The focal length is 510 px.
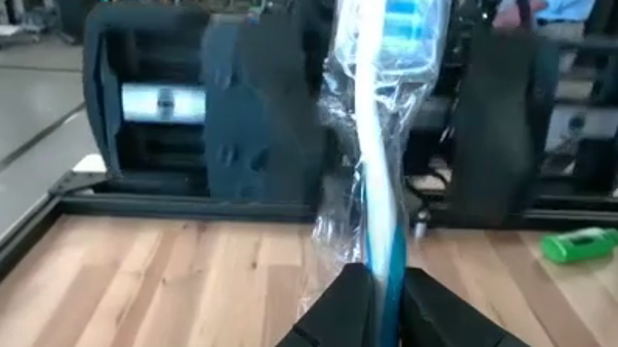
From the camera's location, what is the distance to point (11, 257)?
1.624 ft

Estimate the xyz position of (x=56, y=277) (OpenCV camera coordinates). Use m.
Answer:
(-0.238, 0.099, 0.484)

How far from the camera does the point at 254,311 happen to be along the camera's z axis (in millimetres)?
451

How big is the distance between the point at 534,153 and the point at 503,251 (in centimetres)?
44.9

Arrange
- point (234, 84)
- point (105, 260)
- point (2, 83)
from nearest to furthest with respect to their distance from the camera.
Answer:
1. point (234, 84)
2. point (105, 260)
3. point (2, 83)

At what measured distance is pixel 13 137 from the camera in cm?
325.5

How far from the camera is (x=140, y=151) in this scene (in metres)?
0.19

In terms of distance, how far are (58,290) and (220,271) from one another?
0.480ft

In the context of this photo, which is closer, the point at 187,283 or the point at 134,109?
the point at 134,109

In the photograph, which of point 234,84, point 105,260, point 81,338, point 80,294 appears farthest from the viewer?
point 105,260

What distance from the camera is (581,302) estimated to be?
1.579 ft

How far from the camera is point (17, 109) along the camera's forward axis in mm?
3775

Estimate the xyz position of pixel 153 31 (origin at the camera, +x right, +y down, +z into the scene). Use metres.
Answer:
(-0.051, -0.046, 0.172)

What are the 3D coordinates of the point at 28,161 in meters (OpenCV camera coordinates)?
(-1.577, -0.065, 2.938)

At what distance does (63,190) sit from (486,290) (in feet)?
1.63

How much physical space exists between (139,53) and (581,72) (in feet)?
0.50

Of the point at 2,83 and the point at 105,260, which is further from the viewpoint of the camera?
the point at 2,83

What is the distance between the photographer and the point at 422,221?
59.8 centimetres

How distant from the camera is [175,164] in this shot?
0.19m

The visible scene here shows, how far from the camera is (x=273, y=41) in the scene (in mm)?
141

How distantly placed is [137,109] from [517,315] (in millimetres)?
411

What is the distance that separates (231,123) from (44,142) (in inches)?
136.70

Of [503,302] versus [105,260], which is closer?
[503,302]
